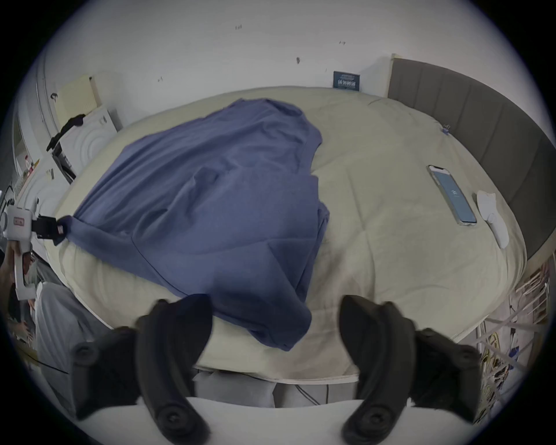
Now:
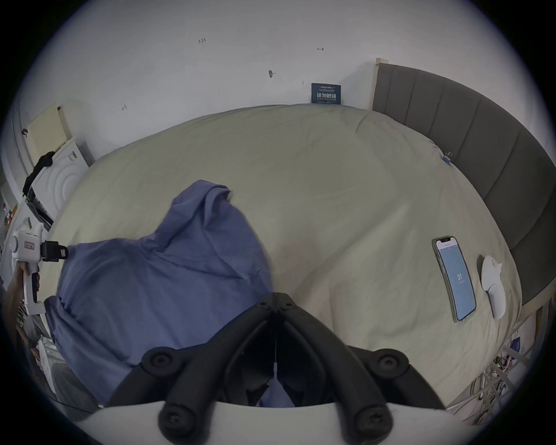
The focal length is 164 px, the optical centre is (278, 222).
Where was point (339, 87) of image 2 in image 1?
[358, 76]
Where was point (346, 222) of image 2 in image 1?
[355, 140]
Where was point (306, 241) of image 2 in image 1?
[325, 143]
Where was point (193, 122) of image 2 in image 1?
[226, 94]
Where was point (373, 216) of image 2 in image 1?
[376, 141]
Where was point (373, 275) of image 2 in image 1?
[377, 165]
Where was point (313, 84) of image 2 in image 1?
[335, 72]
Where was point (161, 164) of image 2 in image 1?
[203, 114]
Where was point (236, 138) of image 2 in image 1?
hidden
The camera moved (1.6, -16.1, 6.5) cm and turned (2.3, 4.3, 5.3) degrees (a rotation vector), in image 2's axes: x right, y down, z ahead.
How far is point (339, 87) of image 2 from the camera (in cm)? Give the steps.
In image 1: (358, 76)
Lens distortion: too large to triangulate
Depth ≈ 68.1 cm
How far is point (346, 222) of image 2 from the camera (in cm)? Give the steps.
In image 1: (355, 140)
Lens distortion: too large to triangulate
Depth ≈ 22.4 cm
